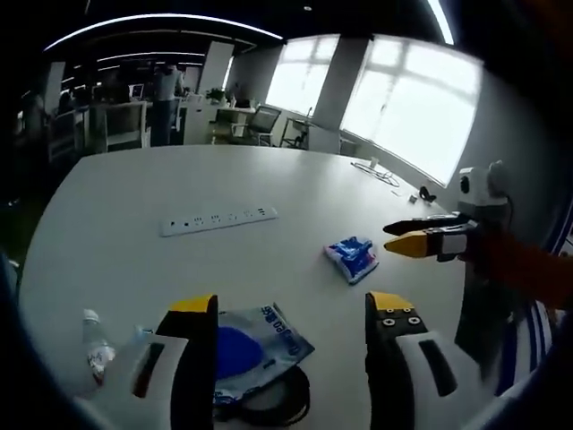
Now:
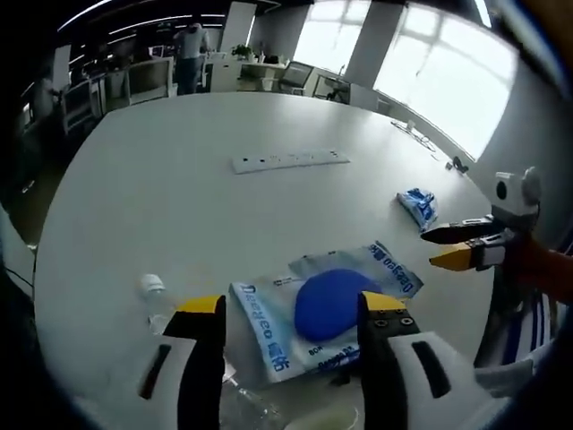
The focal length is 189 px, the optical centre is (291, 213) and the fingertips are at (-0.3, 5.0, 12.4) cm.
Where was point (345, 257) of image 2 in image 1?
[235, 317]
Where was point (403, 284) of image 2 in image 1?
[290, 347]
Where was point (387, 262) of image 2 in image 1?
[277, 325]
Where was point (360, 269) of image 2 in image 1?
[247, 329]
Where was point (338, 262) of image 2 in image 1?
[228, 321]
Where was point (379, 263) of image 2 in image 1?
[268, 326]
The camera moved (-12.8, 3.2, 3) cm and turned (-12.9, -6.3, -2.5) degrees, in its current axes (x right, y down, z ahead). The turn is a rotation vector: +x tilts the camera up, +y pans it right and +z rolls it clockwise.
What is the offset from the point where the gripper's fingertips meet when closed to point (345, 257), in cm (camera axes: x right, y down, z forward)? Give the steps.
Match in image 1: (235, 317)
Lens distortion: too large to triangulate
Depth by eye ≈ 23.2 cm
Right of the camera ≈ 6.9 cm
Down from the camera ≈ 5.7 cm
Offset = (right, down, depth) - fingertips = (6.9, 5.7, 23.2) - (-0.3, 5.0, 12.4) = (7.2, 0.7, 10.8) cm
Between the fingers? no
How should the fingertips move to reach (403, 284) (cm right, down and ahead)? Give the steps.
Match in image 1: (290, 347)
Lens distortion: too large to triangulate
Depth by eye ≈ 19.9 cm
Right of the camera ≈ 14.3 cm
Down from the camera ≈ 9.1 cm
Offset = (right, down, depth) - fingertips = (14.3, 9.1, 19.9) - (-0.3, 5.0, 12.4) = (14.6, 4.1, 7.5) cm
Between the fingers? no
